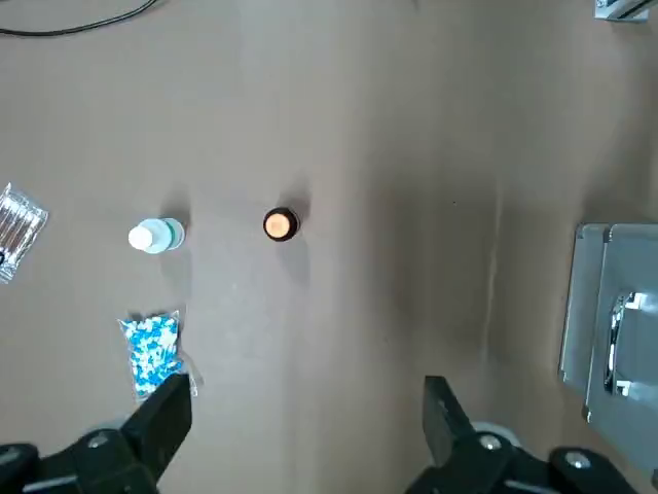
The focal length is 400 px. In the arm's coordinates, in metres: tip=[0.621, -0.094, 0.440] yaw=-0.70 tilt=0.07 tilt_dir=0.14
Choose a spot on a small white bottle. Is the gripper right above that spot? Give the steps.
Small white bottle: pixel (156, 236)
Where the gripper would land: (315, 265)
Offset right in the picture: about -0.201 m
Offset up in the picture: about 0.048 m
Picture right, in the arm's axes = (cos(yaw), sin(yaw)) = (cos(-0.70), sin(-0.70)) = (0.765, -0.644)
Picture up, in the arm's axes = (-sin(yaw), cos(yaw)) = (0.644, 0.765)
Move = offset right * picture right + offset up * picture up = -0.201 * (0.765, -0.644) + 0.048 * (0.644, 0.765) = (-0.123, 0.166) m
Goal = tip + move = (0.621, -0.094) + (-0.123, 0.166) = (0.498, 0.072) m
Distance to move = sqrt((-0.123)^2 + 0.166^2) = 0.207 m
Lined up (within 0.02 m)? 0.207 >= 0.02, so no
